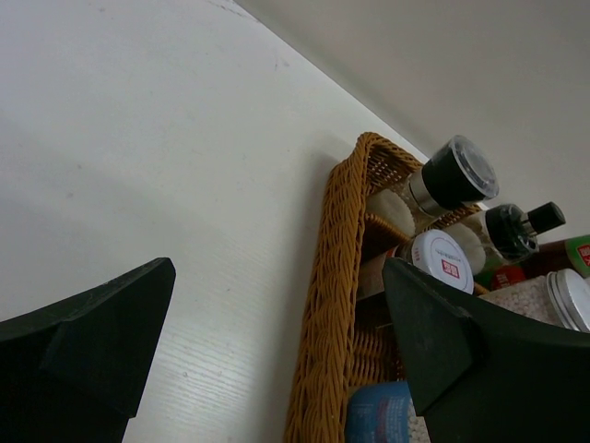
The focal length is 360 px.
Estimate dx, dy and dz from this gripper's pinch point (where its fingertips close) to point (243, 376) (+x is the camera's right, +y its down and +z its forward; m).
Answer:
(-0.027, 0.090, 0.107)

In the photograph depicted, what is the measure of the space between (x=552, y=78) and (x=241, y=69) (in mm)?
425

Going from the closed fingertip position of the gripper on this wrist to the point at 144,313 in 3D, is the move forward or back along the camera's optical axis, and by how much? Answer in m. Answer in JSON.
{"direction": "back", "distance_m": 0.027}

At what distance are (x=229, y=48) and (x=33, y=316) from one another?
401 mm

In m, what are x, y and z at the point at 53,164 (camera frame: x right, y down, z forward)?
(-0.163, -0.043, 0.247)

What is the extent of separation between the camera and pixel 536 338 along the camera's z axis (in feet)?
0.21

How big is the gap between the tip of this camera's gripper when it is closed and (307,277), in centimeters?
18.4

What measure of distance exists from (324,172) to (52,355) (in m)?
0.36

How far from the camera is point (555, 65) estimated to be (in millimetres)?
475

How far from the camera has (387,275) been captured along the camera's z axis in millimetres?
145

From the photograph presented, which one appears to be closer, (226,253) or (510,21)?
(226,253)

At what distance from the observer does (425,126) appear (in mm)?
591

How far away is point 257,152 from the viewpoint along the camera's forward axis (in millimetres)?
365

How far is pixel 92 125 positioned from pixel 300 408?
10.29 inches

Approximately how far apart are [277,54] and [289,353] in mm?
373

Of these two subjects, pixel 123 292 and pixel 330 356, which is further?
pixel 330 356

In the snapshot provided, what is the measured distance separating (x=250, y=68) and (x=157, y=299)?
35.6 cm

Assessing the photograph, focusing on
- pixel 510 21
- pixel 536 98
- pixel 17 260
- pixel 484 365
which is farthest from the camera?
pixel 536 98

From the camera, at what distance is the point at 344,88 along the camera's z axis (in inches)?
21.07

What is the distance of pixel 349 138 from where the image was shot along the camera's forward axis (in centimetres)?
47.5

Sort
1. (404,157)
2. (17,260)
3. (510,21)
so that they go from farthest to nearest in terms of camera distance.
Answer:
(510,21)
(404,157)
(17,260)

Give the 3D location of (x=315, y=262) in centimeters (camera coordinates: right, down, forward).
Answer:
(2.5, 3.3, 33.4)

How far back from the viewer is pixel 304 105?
0.45m

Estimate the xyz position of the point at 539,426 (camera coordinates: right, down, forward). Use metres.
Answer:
(0.043, 0.034, 0.061)

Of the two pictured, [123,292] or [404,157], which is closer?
[123,292]

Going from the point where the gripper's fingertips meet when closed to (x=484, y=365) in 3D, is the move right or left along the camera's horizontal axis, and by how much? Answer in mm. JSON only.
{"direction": "right", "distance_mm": 44}

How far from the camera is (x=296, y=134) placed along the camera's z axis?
0.41 meters
